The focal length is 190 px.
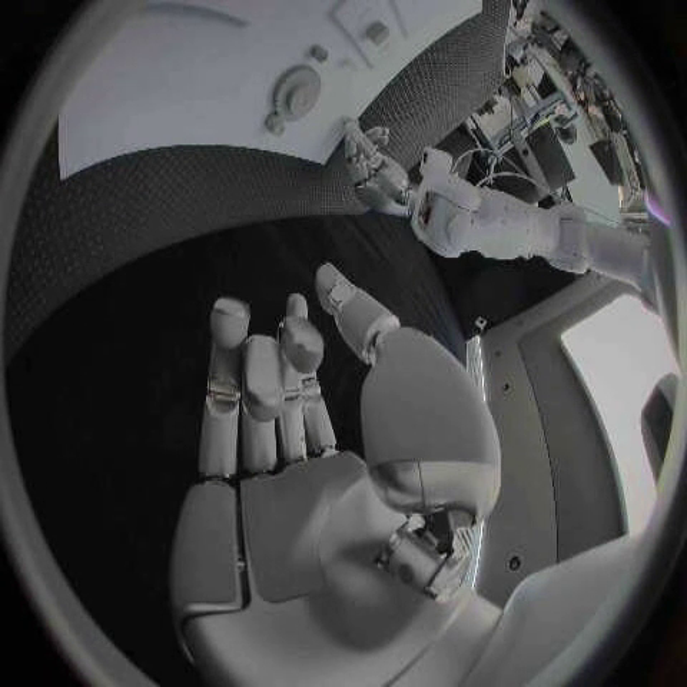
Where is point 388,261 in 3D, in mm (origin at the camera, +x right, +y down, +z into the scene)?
(477, -613, 1721)

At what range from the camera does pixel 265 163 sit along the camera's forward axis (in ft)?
0.756

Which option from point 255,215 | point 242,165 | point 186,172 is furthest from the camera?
point 255,215

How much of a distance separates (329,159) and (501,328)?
375.4 centimetres

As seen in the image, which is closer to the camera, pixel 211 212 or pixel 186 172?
pixel 186 172

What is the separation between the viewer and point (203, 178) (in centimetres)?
17.4

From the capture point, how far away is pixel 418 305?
2.067 meters

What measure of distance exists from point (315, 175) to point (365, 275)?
113.7cm

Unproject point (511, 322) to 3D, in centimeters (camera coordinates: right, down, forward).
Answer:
(301.6, -27.8, 254.7)

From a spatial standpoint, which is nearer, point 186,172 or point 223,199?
point 186,172

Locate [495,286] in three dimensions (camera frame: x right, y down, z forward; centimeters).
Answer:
(262.0, -74.1, 252.5)

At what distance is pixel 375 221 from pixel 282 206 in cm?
153.9

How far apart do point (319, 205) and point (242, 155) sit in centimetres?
30.5

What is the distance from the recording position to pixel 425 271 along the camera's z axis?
7.691ft

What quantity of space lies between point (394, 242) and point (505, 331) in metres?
2.524

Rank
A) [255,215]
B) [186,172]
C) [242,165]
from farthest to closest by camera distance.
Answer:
[255,215], [242,165], [186,172]

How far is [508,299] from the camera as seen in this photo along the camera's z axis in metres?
2.505

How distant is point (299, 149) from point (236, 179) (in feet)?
0.350

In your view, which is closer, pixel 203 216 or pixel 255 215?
pixel 203 216

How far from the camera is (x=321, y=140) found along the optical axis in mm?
255

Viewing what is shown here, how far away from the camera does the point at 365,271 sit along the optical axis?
1.450 metres

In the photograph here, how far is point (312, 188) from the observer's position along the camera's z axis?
1.230 feet

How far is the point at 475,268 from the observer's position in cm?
254.7
